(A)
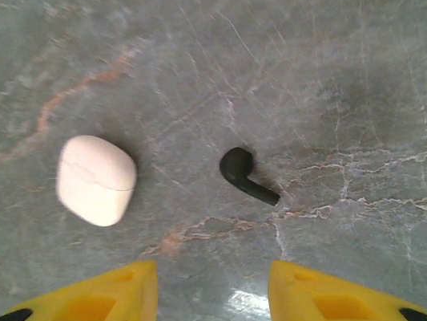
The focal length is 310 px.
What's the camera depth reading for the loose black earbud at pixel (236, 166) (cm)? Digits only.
14.2
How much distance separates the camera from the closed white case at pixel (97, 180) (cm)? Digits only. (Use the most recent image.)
16.2
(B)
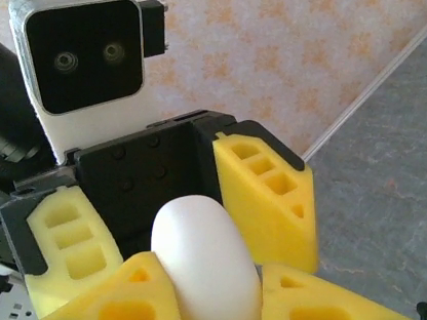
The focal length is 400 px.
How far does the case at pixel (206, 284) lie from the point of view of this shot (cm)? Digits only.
8.0
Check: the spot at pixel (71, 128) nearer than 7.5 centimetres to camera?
No
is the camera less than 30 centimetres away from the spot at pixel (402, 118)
No
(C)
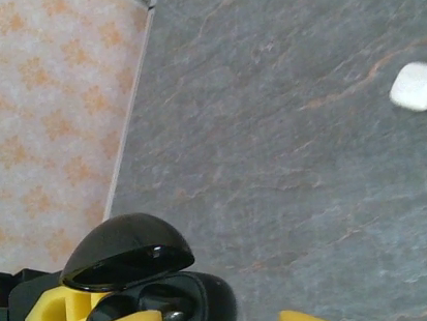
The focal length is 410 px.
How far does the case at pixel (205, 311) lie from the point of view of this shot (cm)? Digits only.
11.1
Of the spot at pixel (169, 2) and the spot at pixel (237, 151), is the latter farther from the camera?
No
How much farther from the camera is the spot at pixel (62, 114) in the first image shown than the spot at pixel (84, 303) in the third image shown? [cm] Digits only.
4.4
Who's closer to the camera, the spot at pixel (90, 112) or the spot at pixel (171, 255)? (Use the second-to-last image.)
spot at pixel (171, 255)
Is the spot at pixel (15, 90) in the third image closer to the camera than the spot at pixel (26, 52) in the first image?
No
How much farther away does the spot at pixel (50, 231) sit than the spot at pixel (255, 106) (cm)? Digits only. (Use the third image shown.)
17.5
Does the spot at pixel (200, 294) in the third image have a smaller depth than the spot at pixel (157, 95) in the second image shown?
Yes
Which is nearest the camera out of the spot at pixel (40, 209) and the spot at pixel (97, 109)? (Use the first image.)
spot at pixel (97, 109)
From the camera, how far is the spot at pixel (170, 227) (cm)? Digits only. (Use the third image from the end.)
17.4
